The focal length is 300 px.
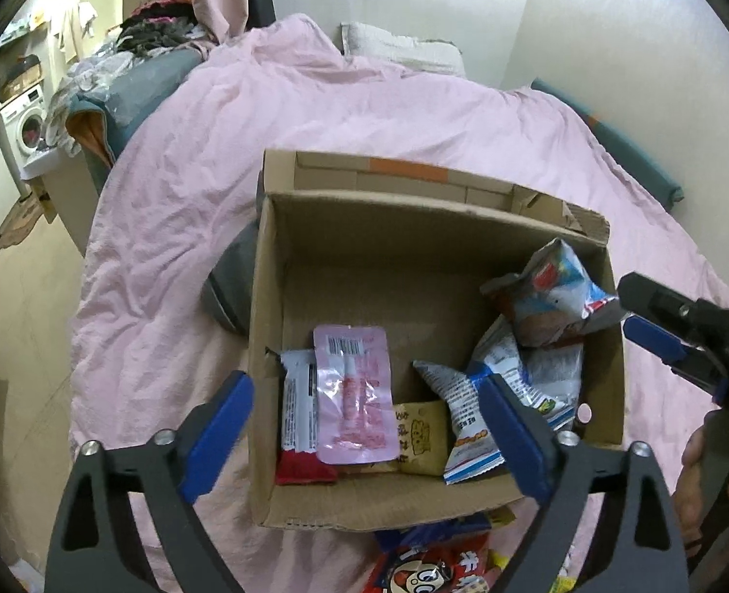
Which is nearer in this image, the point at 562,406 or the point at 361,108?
the point at 562,406

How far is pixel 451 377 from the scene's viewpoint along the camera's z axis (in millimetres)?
203

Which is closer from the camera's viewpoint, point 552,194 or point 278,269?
point 278,269

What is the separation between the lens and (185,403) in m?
0.210

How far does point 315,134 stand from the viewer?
47.5 centimetres

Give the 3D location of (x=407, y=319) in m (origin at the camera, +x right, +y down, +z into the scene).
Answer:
(0.037, 0.020, 0.256)

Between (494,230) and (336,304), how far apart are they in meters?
0.138

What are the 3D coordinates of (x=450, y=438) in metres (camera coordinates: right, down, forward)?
(0.064, 0.105, 0.197)

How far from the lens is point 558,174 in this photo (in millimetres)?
570

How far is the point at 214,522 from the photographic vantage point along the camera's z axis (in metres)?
0.152

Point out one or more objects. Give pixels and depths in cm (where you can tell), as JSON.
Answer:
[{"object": "larger bag", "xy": [553, 293], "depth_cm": 18.0}, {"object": "open cardboard box", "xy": [461, 244], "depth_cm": 21.6}, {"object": "red cartoon snack pack", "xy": [427, 574]}, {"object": "pink pouch", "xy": [354, 395], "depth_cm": 20.9}, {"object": "pink duvet", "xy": [179, 196], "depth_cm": 30.0}]

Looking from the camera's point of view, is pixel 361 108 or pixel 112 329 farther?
pixel 361 108

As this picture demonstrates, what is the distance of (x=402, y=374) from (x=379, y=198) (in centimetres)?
14.5

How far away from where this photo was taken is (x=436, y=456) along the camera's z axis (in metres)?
0.193

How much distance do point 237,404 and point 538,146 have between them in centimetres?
89.5

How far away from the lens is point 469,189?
1.126ft

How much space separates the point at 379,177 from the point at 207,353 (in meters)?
0.260

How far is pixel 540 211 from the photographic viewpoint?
0.978 feet
